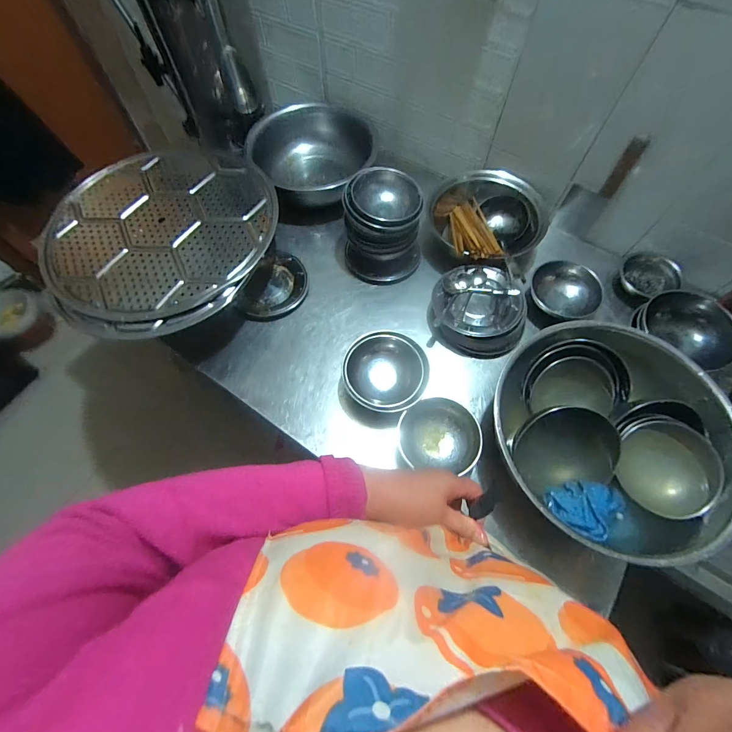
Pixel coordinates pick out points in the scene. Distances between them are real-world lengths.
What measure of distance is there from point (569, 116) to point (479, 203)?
0.235m

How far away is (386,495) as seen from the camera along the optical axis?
1.160ft

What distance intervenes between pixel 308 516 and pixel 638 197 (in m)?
0.915

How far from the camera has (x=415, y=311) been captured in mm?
802

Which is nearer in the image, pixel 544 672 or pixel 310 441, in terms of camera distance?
pixel 544 672

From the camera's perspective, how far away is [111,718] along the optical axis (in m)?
0.126

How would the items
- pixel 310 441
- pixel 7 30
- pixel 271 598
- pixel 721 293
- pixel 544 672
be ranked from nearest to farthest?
pixel 544 672
pixel 271 598
pixel 310 441
pixel 721 293
pixel 7 30

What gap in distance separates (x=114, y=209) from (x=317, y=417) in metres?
0.655

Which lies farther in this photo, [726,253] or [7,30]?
[7,30]

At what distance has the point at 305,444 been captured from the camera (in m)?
0.690

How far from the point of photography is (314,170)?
0.991 metres

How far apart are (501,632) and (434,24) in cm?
98.3

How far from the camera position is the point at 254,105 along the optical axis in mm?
915

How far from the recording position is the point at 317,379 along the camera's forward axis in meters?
0.743

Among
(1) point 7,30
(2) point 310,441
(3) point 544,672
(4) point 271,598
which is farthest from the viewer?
(1) point 7,30

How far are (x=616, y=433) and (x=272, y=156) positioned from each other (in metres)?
1.004

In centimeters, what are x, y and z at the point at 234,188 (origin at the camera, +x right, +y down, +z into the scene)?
(-30.6, -41.2, 80.4)

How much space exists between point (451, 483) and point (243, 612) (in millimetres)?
255

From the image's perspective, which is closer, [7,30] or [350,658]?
[350,658]

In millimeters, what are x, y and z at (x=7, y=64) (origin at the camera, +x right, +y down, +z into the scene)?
(-1301, -1094, 1234)

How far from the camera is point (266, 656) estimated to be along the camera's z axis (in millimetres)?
155

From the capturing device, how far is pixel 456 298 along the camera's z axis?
2.500 feet

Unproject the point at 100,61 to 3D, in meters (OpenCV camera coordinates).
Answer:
(-1.115, -1.276, 1.435)
